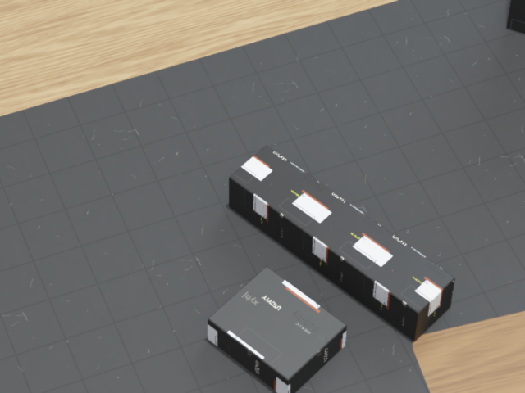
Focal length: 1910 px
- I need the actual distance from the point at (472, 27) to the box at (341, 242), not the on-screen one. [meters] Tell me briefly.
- 0.31 metres or so.
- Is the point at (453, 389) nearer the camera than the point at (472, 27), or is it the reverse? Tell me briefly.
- the point at (453, 389)
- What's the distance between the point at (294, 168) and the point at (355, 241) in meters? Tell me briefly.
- Straight line: 0.09 metres.
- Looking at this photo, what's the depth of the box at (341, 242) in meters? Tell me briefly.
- Close to 1.55 metres.
